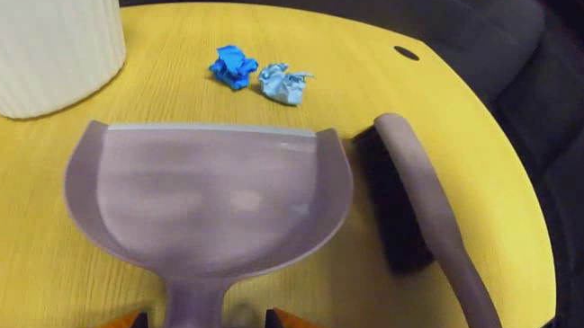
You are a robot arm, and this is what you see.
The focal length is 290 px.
[request] If I drew a straight line from the dustpan located at (209, 189) to the broom located at (426, 202), how long would it be?
[reply] 14.8 cm
[request] How far does the spot at pixel (109, 280) sit from the spot at pixel (26, 252)?
[reply] 7.6 cm
[request] How much farther into the scene does the spot at pixel (67, 104) lie than the broom located at (426, 202)?
[reply] 4.4 cm
[request] distance from camera to the spot at pixel (55, 204)?
[reply] 16.1 cm
[request] How far off is the spot at pixel (372, 200) from the spot at pixel (122, 322)?
[reply] 20.2 cm
